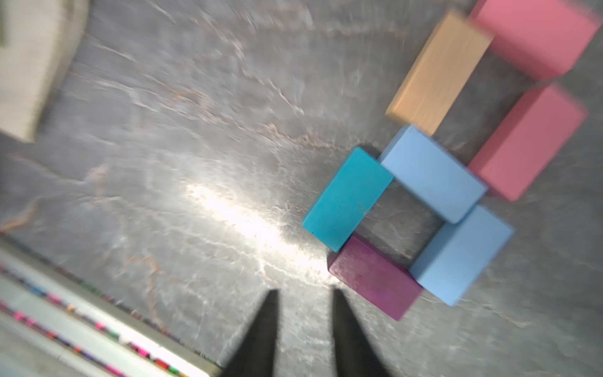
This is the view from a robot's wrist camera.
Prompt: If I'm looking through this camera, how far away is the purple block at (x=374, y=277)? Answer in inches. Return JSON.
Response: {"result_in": 6}

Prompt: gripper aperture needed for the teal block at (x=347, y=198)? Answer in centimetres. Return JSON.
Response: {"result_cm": 3}

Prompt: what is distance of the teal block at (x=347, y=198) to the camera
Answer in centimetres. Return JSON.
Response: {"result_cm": 14}

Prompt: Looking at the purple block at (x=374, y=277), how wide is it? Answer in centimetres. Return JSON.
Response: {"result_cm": 3}

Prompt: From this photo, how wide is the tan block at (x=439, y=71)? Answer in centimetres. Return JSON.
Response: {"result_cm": 3}

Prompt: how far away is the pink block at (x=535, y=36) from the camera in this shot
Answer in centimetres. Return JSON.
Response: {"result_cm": 12}

